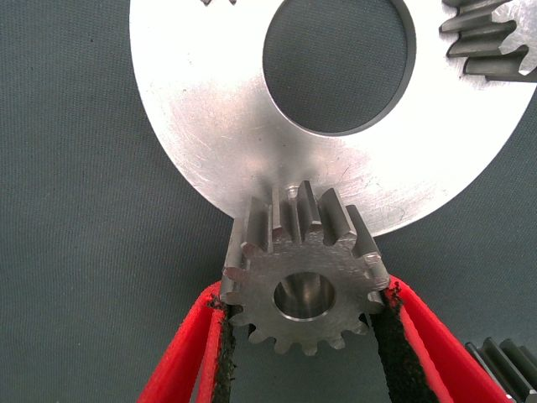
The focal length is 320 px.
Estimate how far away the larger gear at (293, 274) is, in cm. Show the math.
Actual size: about 3.9 cm
Edge pixels: (225, 301), (374, 243)
Size in the image = sqrt((374 - 225)^2 + (301 - 243)^2) = 160 px
Depth = focal length * actual size / size in the image = 320 * 3.9 / 160 = 7.8 cm
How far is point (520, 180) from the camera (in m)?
0.13
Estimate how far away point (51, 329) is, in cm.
15.5
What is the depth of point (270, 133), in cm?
11.3
